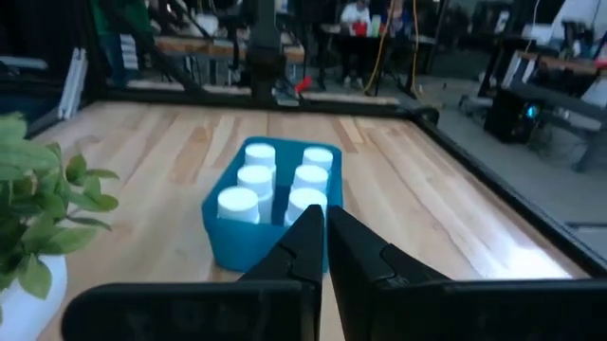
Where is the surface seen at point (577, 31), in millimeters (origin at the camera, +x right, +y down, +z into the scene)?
(2892, -1432, 3196)

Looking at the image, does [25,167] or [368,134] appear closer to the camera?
[25,167]

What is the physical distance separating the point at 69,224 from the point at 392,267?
0.245 meters

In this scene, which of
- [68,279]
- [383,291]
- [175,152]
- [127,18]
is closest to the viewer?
[383,291]

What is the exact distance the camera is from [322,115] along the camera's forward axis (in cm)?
74.2

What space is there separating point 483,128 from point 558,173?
1042mm

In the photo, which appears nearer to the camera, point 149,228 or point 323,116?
point 149,228

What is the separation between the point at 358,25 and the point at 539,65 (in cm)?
210.8

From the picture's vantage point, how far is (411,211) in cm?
41.5

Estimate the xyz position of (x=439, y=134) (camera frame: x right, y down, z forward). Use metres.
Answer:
(0.298, -0.074, 0.662)

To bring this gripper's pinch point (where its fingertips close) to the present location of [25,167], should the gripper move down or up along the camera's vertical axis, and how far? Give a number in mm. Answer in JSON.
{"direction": "up", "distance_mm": 19}

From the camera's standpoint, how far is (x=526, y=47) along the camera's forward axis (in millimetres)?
3377

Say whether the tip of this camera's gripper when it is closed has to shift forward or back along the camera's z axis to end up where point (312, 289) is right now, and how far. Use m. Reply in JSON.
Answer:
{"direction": "back", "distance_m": 0.054}

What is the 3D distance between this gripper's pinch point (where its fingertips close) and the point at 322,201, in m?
0.178

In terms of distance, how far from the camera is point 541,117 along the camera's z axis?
10.325 ft

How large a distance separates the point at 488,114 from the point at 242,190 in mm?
3850

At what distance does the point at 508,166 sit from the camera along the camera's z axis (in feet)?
8.875

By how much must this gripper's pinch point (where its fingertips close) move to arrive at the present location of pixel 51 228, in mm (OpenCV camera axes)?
(-152, 16, 63)

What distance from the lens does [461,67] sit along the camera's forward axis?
15.428 ft

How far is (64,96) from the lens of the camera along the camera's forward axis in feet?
1.946

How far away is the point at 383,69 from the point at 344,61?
638 mm

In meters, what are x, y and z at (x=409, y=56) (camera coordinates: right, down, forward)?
(1.562, -1.626, 4.446)

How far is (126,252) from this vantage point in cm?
30.2

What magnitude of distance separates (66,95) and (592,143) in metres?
3.693

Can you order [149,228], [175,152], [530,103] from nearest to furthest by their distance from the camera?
[149,228], [175,152], [530,103]

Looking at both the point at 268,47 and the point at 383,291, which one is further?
the point at 268,47

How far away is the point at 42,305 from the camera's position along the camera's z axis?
21.7cm
